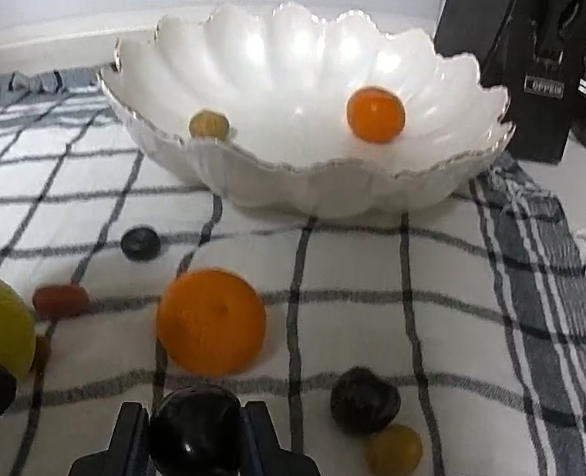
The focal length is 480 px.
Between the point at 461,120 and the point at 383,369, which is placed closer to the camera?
the point at 383,369

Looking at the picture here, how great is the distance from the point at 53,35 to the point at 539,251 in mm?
498

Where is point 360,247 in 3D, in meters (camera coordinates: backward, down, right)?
(-0.275, 0.005, 0.039)

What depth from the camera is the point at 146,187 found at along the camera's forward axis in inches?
11.97

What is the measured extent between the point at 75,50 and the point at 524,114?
1.442 feet

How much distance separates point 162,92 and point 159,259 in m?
0.16

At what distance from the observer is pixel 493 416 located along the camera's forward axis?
199 mm

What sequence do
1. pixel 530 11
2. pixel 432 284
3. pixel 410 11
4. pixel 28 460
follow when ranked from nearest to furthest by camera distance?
pixel 28 460
pixel 432 284
pixel 530 11
pixel 410 11

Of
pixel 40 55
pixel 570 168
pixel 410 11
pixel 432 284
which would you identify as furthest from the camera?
pixel 410 11

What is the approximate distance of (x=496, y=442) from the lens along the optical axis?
7.41 inches

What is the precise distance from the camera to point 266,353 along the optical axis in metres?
0.21

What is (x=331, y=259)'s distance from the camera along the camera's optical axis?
26.6 centimetres

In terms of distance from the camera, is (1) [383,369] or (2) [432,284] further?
(2) [432,284]

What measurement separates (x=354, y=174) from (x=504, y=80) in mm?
213

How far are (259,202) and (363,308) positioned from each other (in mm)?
79

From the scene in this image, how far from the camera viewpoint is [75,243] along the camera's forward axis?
0.26m

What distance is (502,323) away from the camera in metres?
0.24

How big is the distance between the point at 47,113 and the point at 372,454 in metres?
0.39

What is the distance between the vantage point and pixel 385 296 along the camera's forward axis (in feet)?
0.82

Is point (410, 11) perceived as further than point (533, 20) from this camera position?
Yes

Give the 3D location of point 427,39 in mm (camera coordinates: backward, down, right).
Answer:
(-387, -175, 125)

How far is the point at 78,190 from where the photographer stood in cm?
29.8

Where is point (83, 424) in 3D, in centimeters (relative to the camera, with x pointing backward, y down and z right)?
(-17.6, 7.9, -8.7)
